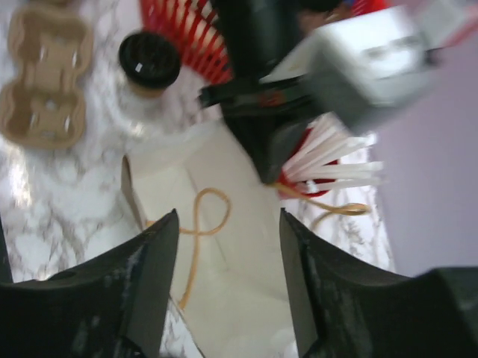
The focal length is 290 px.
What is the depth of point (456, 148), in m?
0.512
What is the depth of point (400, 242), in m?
0.658
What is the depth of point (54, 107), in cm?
45.5
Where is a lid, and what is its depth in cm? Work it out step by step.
Position in the image: (150, 60)
Endpoints: (119, 52), (180, 68)
Apparent span = √((180 − 119)² + (68 − 52)²) = 63 px
Actual span ≈ 8.6 cm
Distance from the camera = focal length × actual span ÷ apparent span = 290 × 8.6 ÷ 63 = 39.6 cm
